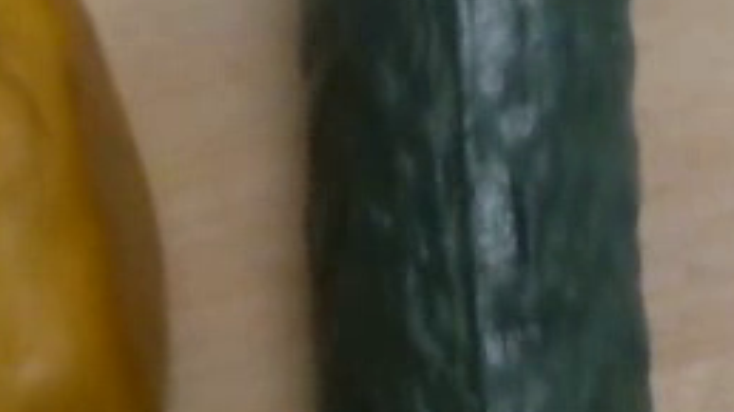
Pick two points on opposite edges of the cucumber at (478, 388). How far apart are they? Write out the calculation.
Actual size ≈ 3.7 cm
Edge pixels: (323, 395), (647, 382)
Apparent size = √((647 − 323)² + (395 − 382)²) = 324 px
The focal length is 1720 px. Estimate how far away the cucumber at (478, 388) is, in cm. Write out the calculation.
Distance from the camera = focal length × actual size / apparent size = 1720 × 3.7 / 324 = 19.6 cm
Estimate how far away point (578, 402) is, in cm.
19.0
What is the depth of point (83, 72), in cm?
20.5
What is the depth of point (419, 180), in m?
0.191
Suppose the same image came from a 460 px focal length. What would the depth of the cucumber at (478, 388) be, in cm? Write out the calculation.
Distance from the camera = focal length × actual size / apparent size = 460 × 3.7 / 324 = 5.3 cm
